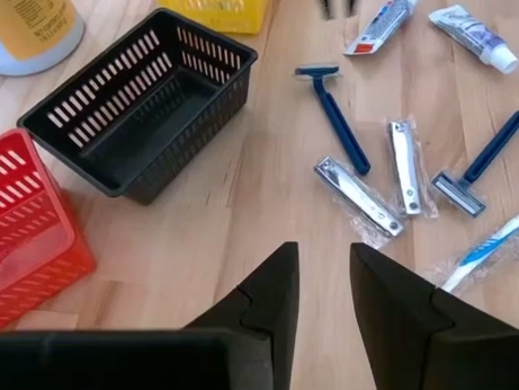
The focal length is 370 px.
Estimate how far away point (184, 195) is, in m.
0.29
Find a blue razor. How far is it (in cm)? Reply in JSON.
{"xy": [318, 72], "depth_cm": 32.9}
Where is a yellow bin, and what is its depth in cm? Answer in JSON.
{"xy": [227, 10], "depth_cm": 34.5}
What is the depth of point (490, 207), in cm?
27.6
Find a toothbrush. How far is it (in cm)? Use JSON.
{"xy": [473, 260], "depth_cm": 24.7}
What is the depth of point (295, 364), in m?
0.23
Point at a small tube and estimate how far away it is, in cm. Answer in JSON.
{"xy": [453, 19], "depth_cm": 35.2}
